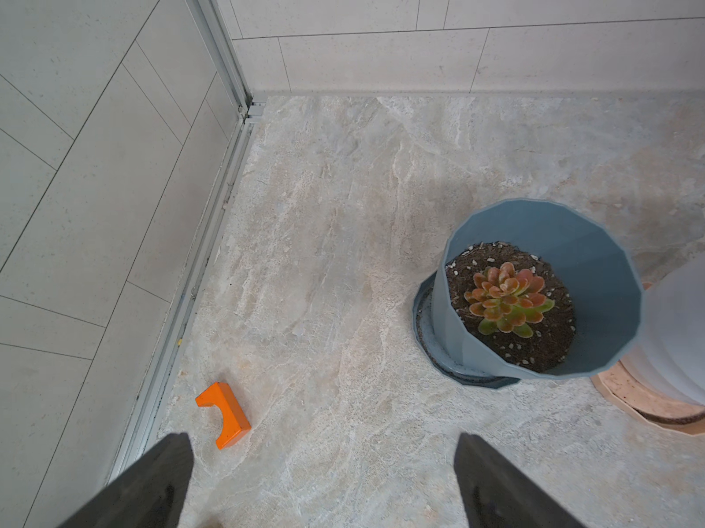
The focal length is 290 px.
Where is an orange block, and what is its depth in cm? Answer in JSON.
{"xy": [219, 394], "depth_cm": 32.2}
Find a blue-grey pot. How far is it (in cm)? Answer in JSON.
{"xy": [542, 226], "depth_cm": 26.6}
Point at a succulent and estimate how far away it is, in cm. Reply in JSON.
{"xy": [507, 299], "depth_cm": 24.8}
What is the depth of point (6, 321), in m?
0.262
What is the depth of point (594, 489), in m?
0.274
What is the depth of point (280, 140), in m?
0.481
